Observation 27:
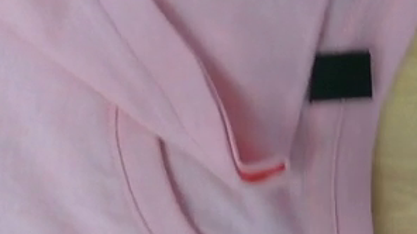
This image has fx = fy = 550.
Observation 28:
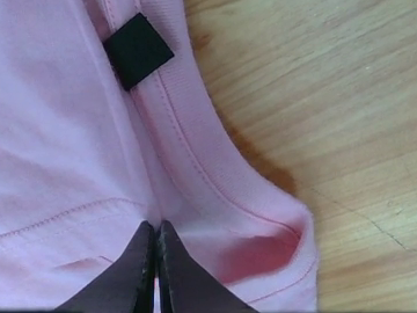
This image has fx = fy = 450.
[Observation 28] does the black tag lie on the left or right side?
left
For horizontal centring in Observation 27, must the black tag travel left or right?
left
